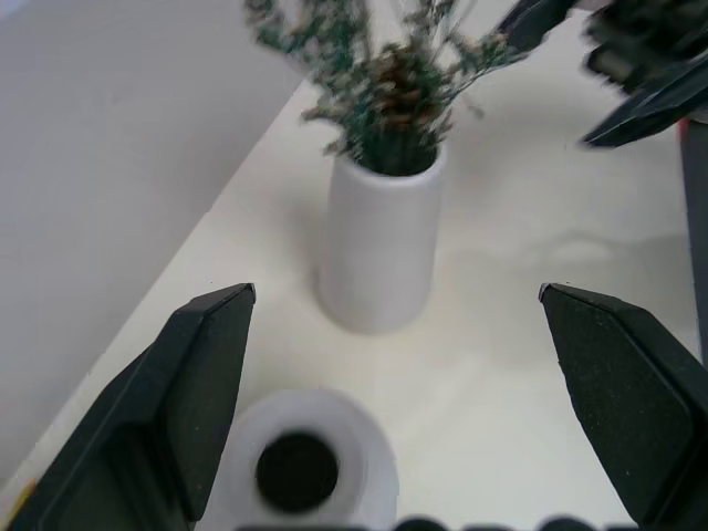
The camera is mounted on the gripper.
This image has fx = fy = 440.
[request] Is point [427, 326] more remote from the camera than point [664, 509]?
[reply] Yep
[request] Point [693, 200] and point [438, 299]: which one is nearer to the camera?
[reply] Point [438, 299]
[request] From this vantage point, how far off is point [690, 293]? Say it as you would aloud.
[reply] Thirty-four centimetres
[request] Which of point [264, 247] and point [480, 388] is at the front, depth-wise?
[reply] Point [480, 388]
